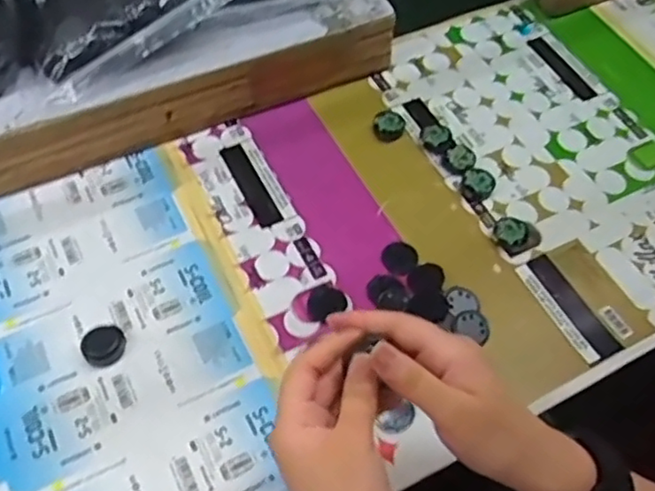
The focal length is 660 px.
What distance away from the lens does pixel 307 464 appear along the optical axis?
1.022 ft

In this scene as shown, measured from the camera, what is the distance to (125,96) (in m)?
0.556

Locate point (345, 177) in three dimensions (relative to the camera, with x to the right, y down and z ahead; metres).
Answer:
(0.017, -0.062, 0.599)

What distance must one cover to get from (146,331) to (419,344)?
24.9 cm

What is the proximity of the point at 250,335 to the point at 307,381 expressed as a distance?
0.560 feet

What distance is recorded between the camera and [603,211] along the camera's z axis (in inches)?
22.59

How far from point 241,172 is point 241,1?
15.4 cm

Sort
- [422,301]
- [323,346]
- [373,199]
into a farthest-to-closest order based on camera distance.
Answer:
[373,199], [422,301], [323,346]

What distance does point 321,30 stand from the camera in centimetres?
61.1

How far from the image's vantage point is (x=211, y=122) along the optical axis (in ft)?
2.064

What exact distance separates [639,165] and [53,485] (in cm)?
54.7

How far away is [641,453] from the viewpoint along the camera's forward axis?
2.703 feet

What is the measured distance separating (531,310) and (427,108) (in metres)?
0.231

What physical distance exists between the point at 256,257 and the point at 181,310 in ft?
0.245

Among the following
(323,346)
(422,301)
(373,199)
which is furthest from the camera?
(373,199)

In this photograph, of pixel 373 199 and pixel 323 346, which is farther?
pixel 373 199

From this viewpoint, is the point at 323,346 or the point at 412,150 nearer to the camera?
the point at 323,346

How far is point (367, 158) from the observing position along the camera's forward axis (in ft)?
1.995

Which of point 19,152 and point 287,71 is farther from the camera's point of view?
point 287,71

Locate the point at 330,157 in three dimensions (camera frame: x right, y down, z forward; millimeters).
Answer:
(3, -82, 611)

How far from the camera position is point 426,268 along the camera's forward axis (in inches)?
21.01

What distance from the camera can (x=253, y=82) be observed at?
0.607 metres

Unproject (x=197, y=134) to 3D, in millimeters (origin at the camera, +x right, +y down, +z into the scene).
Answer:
(-121, -104, 623)
